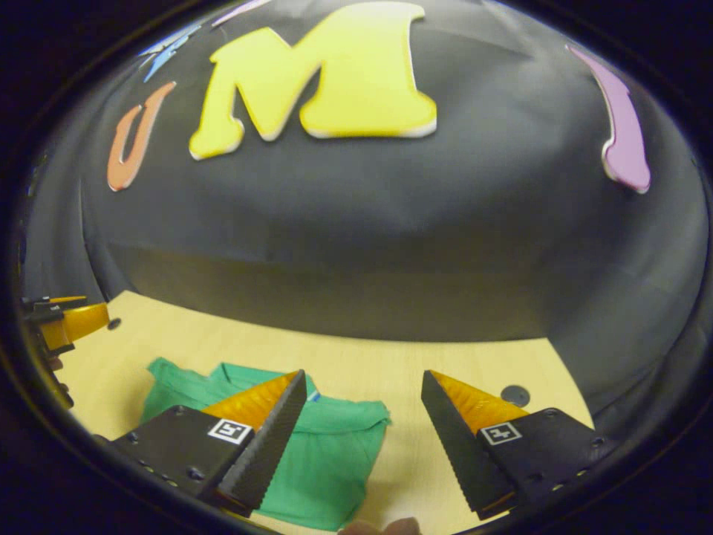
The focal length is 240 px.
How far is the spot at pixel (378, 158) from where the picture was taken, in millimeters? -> 227 mm
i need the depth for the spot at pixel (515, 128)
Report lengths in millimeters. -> 172 mm
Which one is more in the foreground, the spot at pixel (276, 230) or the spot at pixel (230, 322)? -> the spot at pixel (276, 230)
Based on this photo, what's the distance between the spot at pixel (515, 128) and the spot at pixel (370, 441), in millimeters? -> 450 mm
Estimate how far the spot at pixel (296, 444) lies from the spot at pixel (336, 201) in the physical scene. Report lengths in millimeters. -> 338 mm
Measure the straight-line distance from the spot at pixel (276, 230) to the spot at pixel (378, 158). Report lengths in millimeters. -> 160 mm
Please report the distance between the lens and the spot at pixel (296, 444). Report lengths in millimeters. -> 203 mm
